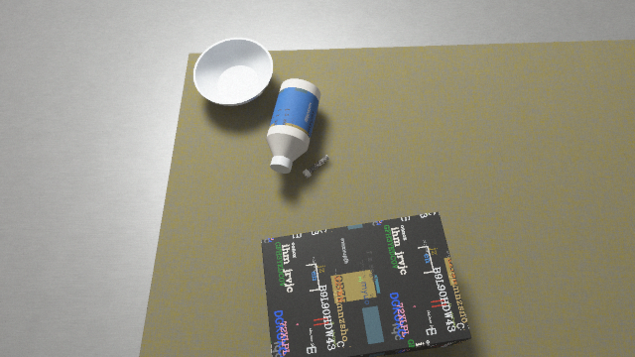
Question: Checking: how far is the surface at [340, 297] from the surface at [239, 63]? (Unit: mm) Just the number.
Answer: 437

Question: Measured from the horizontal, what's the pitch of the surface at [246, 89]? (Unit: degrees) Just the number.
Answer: 2

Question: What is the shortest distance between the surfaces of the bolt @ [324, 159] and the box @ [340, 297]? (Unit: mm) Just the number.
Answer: 106

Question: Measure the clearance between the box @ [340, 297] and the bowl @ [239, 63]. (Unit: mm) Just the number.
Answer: 234

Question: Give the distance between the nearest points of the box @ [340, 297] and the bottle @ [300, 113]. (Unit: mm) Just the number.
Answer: 110

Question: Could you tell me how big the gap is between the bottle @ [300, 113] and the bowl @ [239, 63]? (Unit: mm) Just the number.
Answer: 21

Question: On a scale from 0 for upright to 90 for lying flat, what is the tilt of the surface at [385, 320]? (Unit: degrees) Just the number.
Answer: 90

